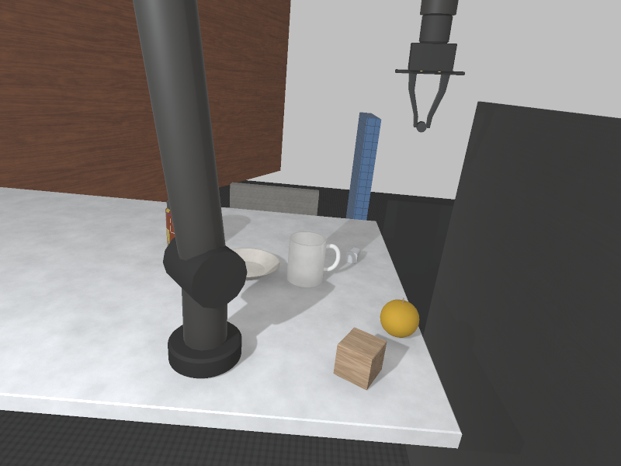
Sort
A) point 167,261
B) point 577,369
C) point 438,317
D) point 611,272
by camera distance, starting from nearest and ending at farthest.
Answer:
point 167,261
point 611,272
point 577,369
point 438,317

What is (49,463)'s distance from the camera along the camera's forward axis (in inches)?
54.44

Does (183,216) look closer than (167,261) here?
Yes

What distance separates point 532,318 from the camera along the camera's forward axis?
79.9 centimetres

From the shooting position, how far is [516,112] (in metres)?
0.939

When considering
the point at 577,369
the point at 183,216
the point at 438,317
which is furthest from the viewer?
the point at 438,317

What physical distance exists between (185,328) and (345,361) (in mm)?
241

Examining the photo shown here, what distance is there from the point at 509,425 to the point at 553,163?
1.859 feet

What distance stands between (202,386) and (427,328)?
3.529 ft

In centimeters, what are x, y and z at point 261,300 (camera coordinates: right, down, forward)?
(-9.8, 13.5, 78.2)

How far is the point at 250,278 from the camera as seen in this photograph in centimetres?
83.2

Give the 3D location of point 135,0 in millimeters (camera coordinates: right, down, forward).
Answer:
(-178, -236, 394)

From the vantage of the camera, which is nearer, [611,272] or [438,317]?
[611,272]

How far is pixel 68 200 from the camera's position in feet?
4.025

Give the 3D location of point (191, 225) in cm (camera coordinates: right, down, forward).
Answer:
(-15.2, -0.9, 49.4)

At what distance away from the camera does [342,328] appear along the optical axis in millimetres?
714

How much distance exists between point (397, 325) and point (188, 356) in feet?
1.141

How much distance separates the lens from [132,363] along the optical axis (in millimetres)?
585

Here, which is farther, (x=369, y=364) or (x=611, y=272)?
(x=611, y=272)

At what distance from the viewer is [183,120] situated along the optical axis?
0.438 metres

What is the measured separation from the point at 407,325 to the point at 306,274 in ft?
0.826

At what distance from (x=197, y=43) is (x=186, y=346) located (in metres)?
0.412

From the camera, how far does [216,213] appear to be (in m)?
0.508
